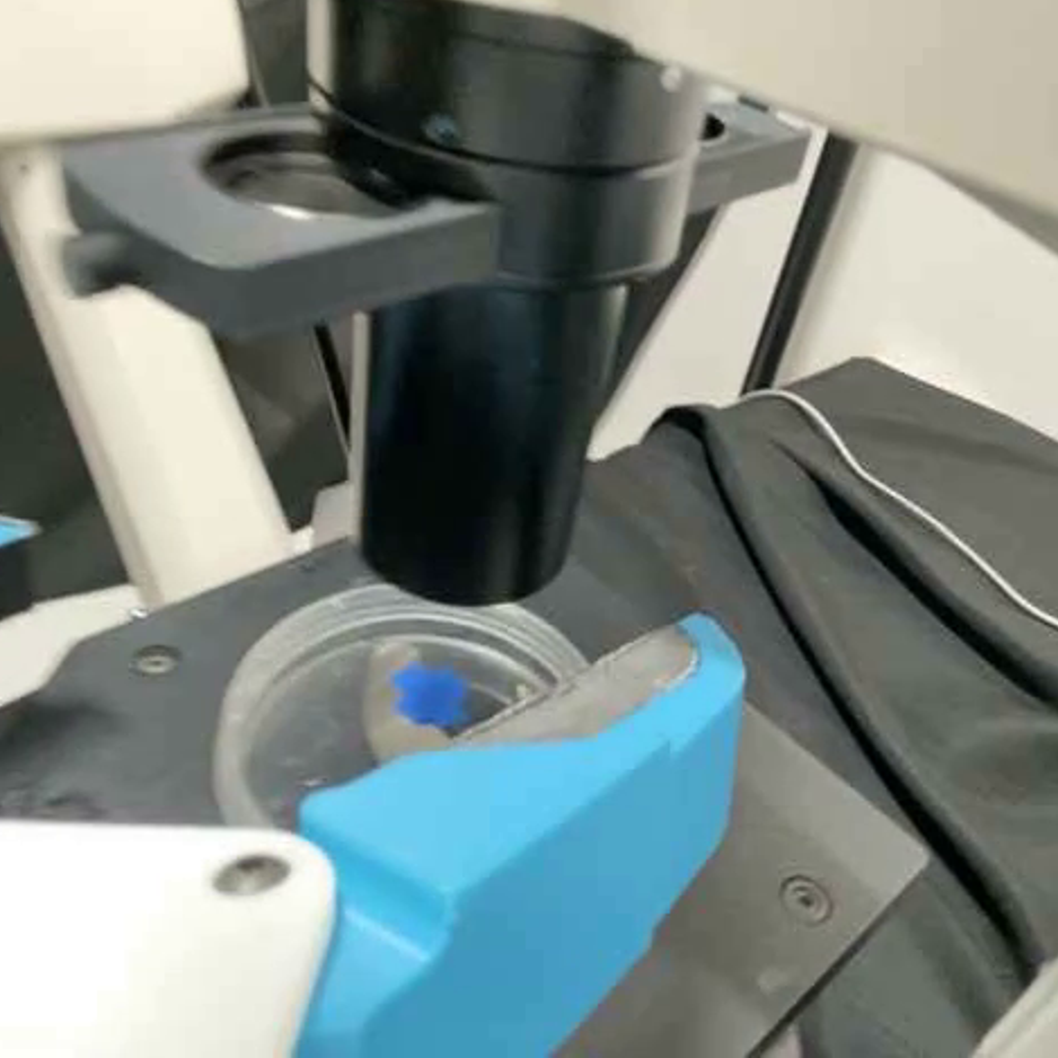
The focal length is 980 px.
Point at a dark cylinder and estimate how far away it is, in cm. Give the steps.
Location: (483, 375)
Edges: (364, 425), (584, 450)
Span in the image = √((584 − 364)² + (450 − 425)²) = 221 px
Actual span ≈ 4.1 cm
Distance = focal length × actual span / span in the image = 980 × 4.1 / 221 = 18.2 cm
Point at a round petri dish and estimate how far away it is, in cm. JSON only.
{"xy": [373, 675], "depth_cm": 26.5}
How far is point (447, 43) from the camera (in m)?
0.132
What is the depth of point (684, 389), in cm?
122.7
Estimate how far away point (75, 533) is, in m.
1.050
